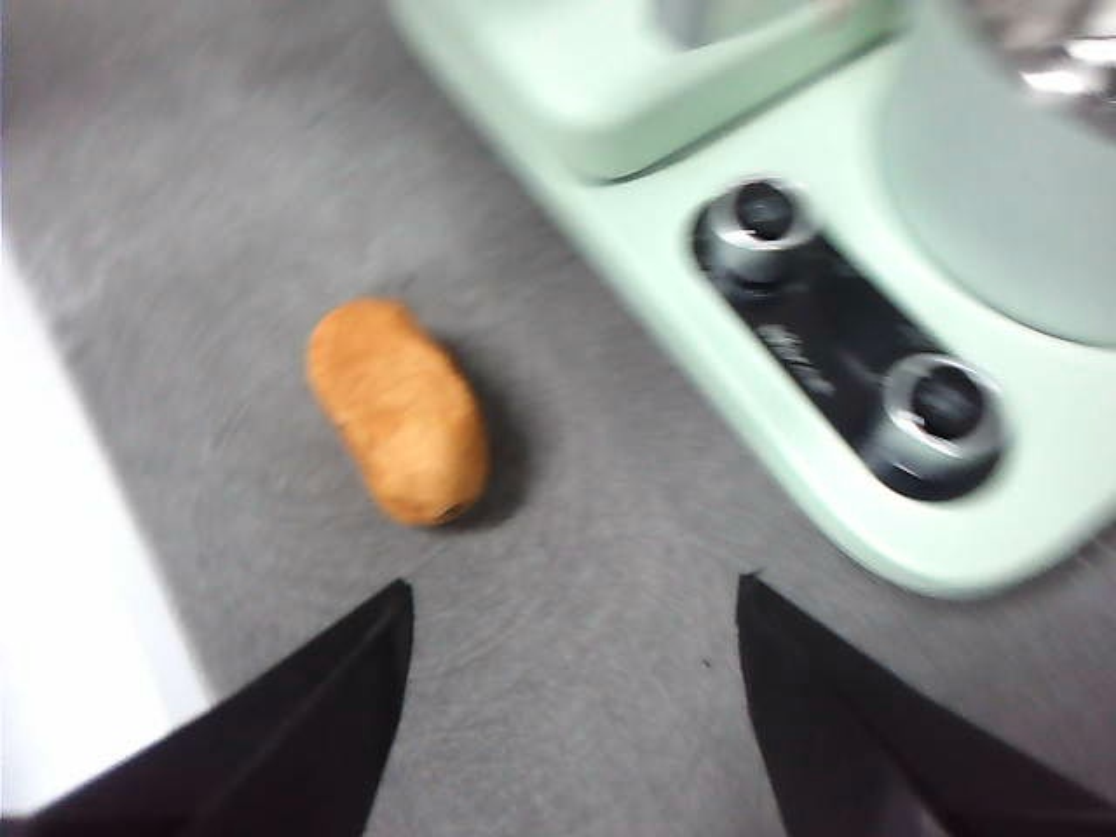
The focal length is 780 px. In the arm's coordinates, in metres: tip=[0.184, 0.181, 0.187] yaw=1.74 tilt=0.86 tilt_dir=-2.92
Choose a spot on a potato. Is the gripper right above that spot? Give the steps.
Potato: pixel (401, 405)
Going straight down, the gripper lands at: (595, 729)
Offset right in the image ≈ -0.066 m
Offset up in the image ≈ 0.100 m
Image right, in the arm's axes = (cos(yaw), sin(yaw)) = (cos(1.74), sin(1.74)) = (-0.168, 0.986)
Image up, in the arm's axes = (-sin(yaw), cos(yaw)) = (-0.986, -0.168)
Move = offset right × image right + offset up × image up = -0.066 × (-0.168, 0.986) + 0.100 × (-0.986, -0.168) = (-0.088, -0.082) m
Target = tip + move = (0.184, 0.181) + (-0.088, -0.082) = (0.096, 0.099) m
Length of the move = √((-0.088)² + (-0.082)²) = 0.120 m
Lined up (within 0.02 m)? 0.120 ≥ 0.02, so no
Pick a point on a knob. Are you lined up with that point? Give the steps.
Knob: pixel (757, 222)
Going straight down, the gripper lands at: (595, 729)
Offset right in the image ≈ 0.056 m
Offset up in the image ≈ 0.152 m
Image right, in the arm's axes = (cos(yaw), sin(yaw)) = (cos(1.74), sin(1.74)) = (-0.168, 0.986)
Image up, in the arm's axes = (-sin(yaw), cos(yaw)) = (-0.986, -0.168)
Move = offset right × image right + offset up × image up = 0.056 × (-0.168, 0.986) + 0.152 × (-0.986, -0.168) = (-0.159, 0.030) m
Target = tip + move = (0.184, 0.181) + (-0.159, 0.030) = (0.025, 0.211) m
Length of the move = √((-0.159)² + 0.030²) = 0.162 m
Lined up (within 0.02 m)? 0.162 ≥ 0.02, so no
